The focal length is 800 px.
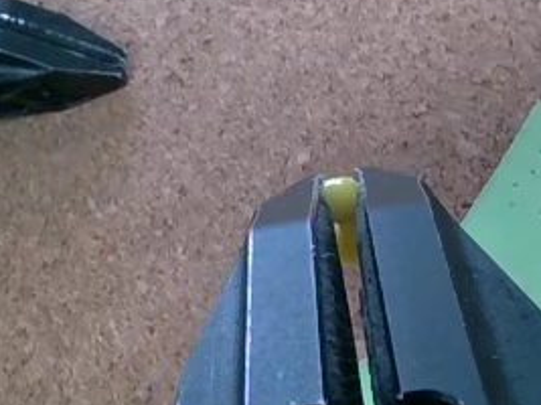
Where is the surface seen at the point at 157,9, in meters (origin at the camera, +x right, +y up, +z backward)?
(-0.032, 0.054, -0.221)

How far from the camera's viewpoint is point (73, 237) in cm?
18.9

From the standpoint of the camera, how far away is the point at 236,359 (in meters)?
0.07

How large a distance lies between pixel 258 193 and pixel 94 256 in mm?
41

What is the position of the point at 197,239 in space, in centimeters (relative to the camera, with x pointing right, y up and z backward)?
(-1.6, -0.8, -18.1)

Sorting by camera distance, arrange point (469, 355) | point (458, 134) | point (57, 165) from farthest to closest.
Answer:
1. point (57, 165)
2. point (458, 134)
3. point (469, 355)

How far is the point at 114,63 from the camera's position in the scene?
20.7cm

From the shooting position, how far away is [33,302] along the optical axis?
0.18 m

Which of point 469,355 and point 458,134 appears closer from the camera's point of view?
point 469,355

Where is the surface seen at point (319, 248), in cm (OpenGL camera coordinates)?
(0.5, -0.5, -8.4)

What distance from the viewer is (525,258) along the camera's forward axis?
160 millimetres

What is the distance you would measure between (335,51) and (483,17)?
3.7 cm

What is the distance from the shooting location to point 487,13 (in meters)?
0.19

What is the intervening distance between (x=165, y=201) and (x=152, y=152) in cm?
1.5

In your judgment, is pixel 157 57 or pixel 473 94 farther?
pixel 157 57

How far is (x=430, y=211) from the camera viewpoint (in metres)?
0.08

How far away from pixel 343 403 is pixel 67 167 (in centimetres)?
14.6

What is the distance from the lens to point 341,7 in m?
0.20

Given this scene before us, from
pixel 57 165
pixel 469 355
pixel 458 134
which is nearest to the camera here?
pixel 469 355

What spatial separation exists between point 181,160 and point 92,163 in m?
0.02

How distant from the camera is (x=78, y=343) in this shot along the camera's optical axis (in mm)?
175

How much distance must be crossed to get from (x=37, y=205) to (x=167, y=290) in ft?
0.14

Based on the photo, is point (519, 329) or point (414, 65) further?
point (414, 65)
